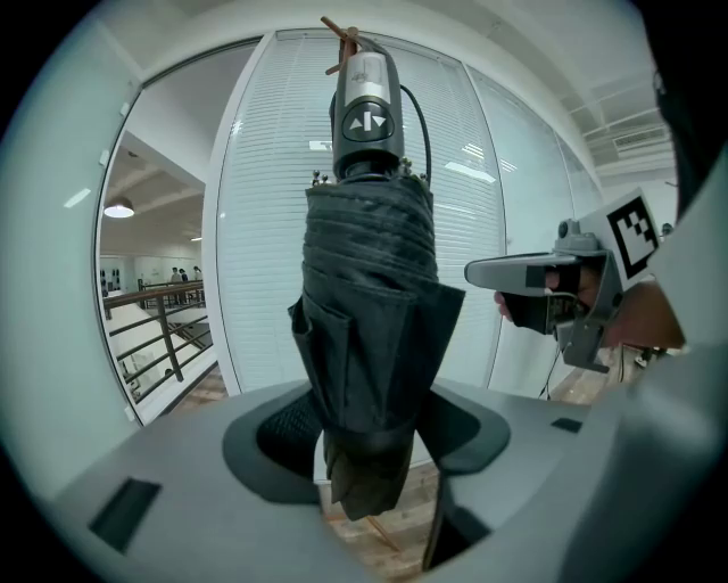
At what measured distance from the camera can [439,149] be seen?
499 millimetres

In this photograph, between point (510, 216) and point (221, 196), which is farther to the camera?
point (510, 216)

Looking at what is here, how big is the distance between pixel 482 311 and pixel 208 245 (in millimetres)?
982

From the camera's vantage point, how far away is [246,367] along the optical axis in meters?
0.465

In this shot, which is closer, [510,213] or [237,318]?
[237,318]

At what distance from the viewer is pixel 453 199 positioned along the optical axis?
0.530 metres

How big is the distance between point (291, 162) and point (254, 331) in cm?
52.9

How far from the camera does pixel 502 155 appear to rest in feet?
1.783

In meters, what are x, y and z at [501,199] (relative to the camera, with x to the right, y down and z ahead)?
(0.580, -0.391, 0.567)

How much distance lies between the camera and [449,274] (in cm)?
56.1

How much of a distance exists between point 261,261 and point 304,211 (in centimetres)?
19.1

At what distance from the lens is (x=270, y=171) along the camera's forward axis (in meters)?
0.416

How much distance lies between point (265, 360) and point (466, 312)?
2.373 ft

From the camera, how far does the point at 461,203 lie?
0.537m

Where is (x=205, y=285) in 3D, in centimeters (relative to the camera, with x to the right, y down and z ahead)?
(-47.5, -1.9, 40.2)

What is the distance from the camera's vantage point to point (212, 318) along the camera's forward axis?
0.416 m

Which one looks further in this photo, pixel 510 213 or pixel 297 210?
pixel 510 213
